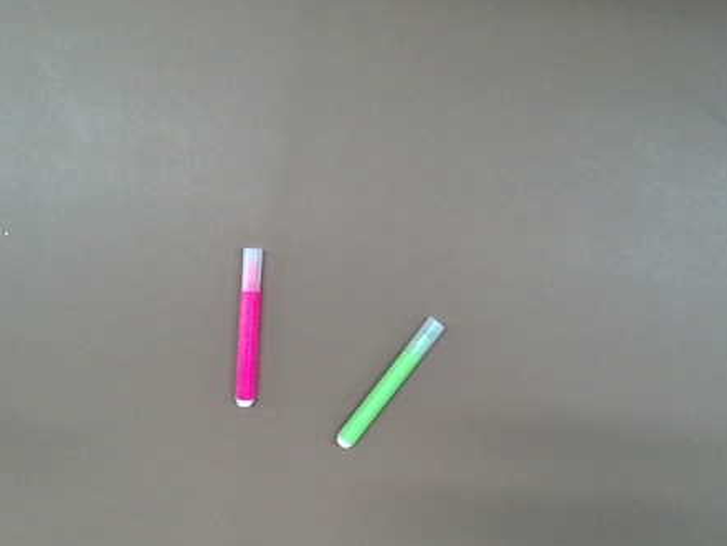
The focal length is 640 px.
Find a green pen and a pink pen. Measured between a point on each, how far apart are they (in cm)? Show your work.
Green pen: at (432, 331), depth ≈ 53.0 cm
Pink pen: at (251, 257), depth ≈ 52.8 cm
Gap across the image ≈ 16.1 cm
Depth gap = 53.0 - 52.8 = 0.2 cm
Straight-line distance = √(gap across the image² + depth gap²) = √(16.1² + 0.2²) = 16.1 cm
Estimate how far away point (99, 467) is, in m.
0.566
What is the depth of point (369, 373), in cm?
54.4
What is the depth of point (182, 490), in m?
0.566
